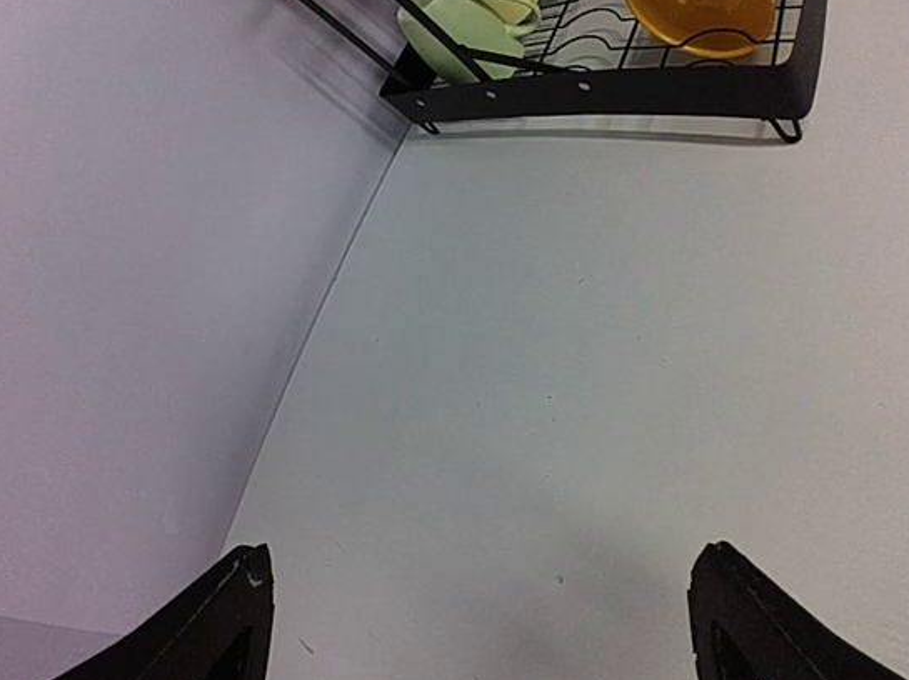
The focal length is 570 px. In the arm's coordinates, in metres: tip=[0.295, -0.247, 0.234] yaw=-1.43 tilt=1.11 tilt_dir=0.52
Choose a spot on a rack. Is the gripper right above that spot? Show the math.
Rack: at (774, 85)
Where the gripper would land: (745, 575)
Gap right in the image ≈ 0.089 m
Gap up in the image ≈ 0.245 m
Image right, in the arm's axes = (cos(yaw), sin(yaw)) = (cos(-1.43), sin(-1.43)) = (0.140, -0.990)
Image up, in the arm's axes = (-sin(yaw), cos(yaw)) = (0.990, 0.140)
Move = gap right × image right + gap up × image up = 0.089 × (0.140, -0.990) + 0.245 × (0.990, 0.140) = (0.255, -0.054) m
Target = tip + move = (0.295, -0.247) + (0.255, -0.054) = (0.550, -0.301) m
Distance to move = √(0.255² + (-0.054)²) = 0.261 m
Lined up (within 0.02 m)? 0.261 ≥ 0.02, so no
